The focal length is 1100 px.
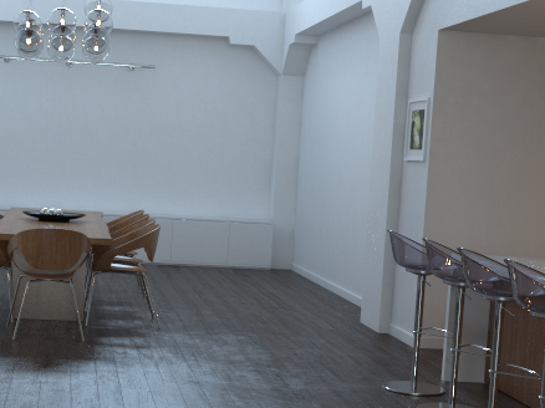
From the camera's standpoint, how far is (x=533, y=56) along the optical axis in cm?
889

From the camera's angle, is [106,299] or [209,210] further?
[209,210]

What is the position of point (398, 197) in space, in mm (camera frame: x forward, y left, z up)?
(9471, -1065, 55)

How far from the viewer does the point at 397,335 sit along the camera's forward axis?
30.4 ft

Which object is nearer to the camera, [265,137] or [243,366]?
[243,366]

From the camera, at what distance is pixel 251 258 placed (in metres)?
14.4

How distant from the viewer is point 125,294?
11.0 meters

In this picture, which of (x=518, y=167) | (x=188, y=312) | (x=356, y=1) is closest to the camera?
(x=518, y=167)

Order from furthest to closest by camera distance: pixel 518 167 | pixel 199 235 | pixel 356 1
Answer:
1. pixel 199 235
2. pixel 356 1
3. pixel 518 167

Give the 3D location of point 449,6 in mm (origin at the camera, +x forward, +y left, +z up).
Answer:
(8512, -1330, 1485)

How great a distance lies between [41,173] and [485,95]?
7.20 metres

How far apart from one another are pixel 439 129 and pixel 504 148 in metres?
0.55

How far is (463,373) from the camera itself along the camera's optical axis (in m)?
7.52

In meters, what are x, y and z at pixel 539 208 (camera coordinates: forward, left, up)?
(8.96, -2.12, -0.04)

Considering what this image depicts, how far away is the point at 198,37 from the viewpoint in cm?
1459

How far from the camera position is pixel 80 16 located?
14003 mm

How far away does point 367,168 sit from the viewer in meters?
11.3

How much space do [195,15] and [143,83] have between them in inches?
44.2

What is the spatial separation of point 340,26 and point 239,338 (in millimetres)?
5225

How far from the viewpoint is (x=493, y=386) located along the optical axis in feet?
19.2

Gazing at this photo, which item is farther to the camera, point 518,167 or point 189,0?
point 189,0

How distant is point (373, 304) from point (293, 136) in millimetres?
5237

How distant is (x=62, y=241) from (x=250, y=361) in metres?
1.64
